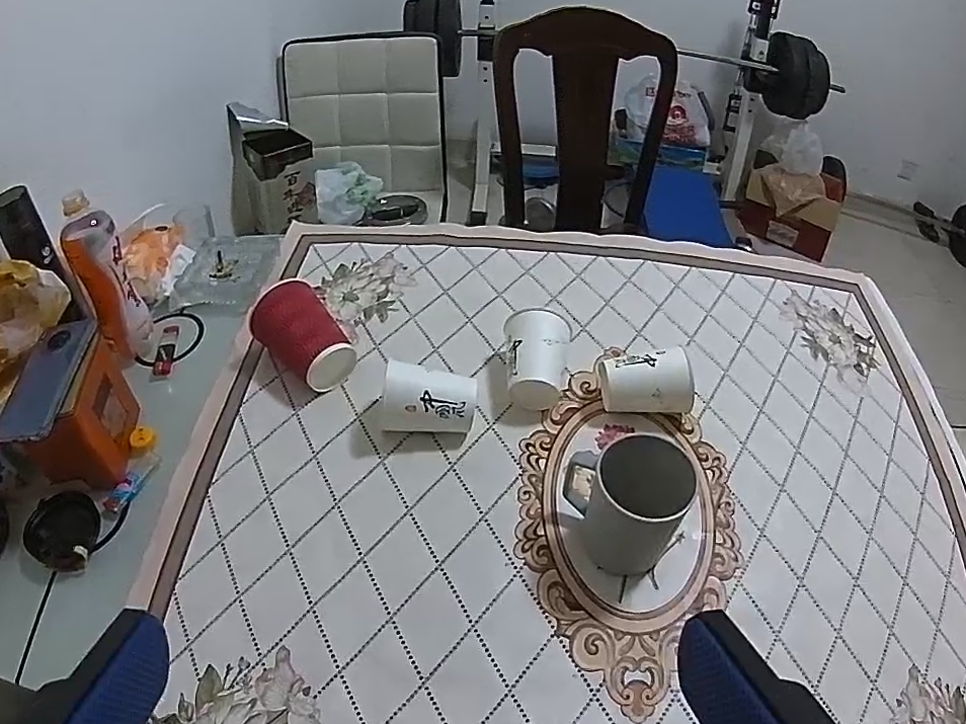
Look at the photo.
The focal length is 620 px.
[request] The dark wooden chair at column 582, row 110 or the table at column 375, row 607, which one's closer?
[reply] the table
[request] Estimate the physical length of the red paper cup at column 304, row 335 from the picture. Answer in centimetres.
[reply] about 13 cm
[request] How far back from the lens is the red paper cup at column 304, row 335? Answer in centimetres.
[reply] about 63 cm
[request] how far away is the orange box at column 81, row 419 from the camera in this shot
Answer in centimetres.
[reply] about 52 cm
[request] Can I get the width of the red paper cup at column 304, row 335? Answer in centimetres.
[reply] about 8 cm
